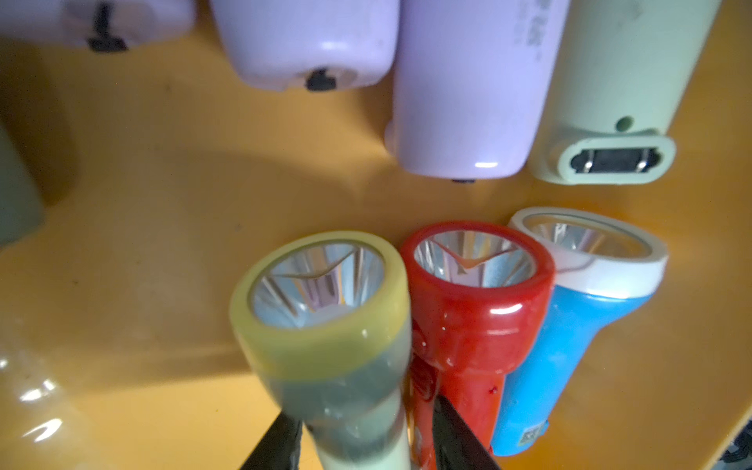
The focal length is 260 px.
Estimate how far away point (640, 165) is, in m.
0.075
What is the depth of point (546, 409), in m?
0.122
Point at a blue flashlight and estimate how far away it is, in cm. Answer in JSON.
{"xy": [625, 260], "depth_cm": 8.0}
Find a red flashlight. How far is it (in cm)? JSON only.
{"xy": [479, 268], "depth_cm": 8.4}
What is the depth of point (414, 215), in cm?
10.0
